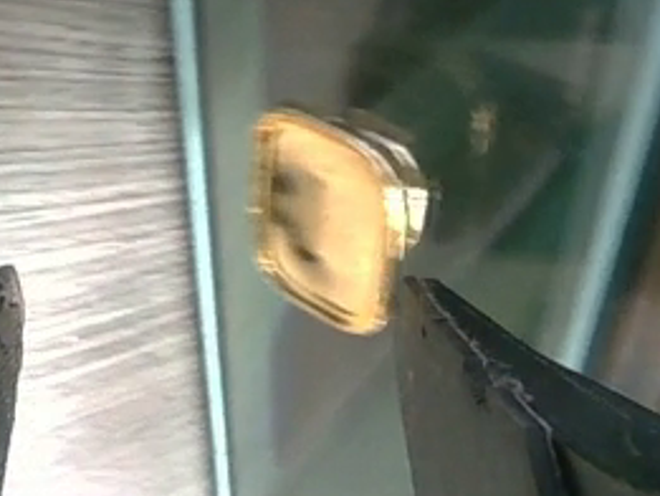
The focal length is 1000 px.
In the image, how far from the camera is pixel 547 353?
15.7 centimetres

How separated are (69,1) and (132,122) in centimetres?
3.1

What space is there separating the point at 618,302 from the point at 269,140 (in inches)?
2.15

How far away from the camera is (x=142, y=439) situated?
0.228 m

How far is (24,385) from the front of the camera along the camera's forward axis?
0.595 ft

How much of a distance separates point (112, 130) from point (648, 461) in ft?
0.370

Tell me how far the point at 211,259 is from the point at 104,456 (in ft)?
0.165

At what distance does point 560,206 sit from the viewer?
145 mm

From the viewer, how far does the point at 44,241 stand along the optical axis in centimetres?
16.8

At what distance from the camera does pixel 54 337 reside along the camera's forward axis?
183mm

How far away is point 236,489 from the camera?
270 mm

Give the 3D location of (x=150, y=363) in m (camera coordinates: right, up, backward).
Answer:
(-0.039, -0.025, -0.216)

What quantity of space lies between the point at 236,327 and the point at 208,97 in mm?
64

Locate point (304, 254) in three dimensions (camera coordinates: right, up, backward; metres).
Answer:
(-0.004, -0.001, -0.157)

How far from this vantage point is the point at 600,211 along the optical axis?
0.448 ft

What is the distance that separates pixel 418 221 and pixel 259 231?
26mm

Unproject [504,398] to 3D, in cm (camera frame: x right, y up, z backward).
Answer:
(1.7, -1.5, -10.1)

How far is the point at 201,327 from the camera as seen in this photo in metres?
0.227
